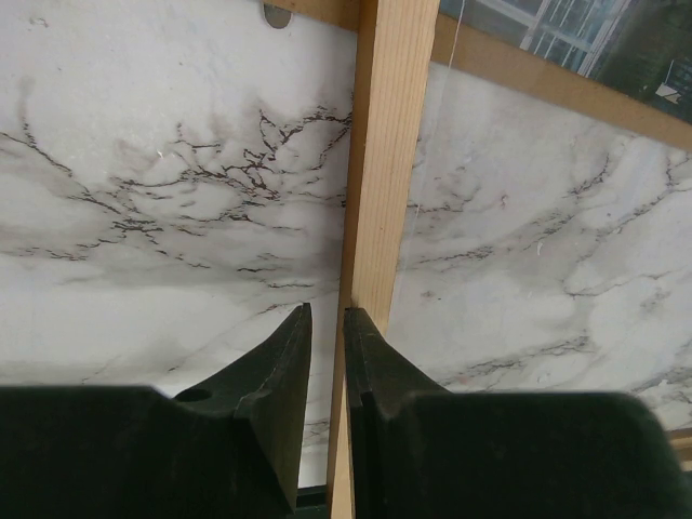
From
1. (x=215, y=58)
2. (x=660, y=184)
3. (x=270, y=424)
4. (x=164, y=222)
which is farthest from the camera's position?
(x=660, y=184)

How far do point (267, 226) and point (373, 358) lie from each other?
0.074 m

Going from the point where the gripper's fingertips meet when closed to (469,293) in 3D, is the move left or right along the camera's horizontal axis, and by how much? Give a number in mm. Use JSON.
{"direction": "right", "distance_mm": 60}

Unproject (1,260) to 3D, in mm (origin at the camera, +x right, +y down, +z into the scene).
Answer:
(-116, -2, 140)

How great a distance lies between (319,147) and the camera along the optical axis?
5.42 inches

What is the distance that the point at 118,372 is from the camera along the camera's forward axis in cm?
17.8

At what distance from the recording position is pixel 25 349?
6.39 inches

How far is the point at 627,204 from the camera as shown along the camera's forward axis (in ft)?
0.575

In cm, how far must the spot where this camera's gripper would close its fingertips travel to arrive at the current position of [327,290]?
2.5

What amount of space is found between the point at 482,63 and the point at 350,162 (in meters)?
0.051

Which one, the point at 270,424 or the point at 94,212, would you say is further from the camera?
the point at 94,212

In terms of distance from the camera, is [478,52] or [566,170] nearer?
[478,52]

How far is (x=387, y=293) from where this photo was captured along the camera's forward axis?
154 mm

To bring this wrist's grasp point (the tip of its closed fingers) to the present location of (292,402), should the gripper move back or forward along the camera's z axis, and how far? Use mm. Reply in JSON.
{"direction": "back", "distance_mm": 65}

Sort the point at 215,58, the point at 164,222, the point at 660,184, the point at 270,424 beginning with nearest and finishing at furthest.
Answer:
the point at 270,424, the point at 215,58, the point at 164,222, the point at 660,184

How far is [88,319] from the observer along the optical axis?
0.159m

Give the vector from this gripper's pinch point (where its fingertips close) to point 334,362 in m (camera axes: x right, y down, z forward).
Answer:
(0.000, 0.027, 0.048)

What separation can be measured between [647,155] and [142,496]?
7.70 inches

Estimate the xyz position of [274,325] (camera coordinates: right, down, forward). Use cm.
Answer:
(-3.1, 2.6, 17.8)

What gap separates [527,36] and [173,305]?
0.500 feet

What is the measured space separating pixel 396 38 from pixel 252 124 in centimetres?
4.9

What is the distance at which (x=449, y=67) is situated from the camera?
0.426ft

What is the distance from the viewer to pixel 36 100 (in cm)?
11.6

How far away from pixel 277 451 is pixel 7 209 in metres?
0.127

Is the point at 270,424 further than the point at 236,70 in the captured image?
No

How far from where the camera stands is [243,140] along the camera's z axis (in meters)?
0.132

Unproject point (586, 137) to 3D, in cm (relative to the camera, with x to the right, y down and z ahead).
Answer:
(8.7, -4.6, 15.4)
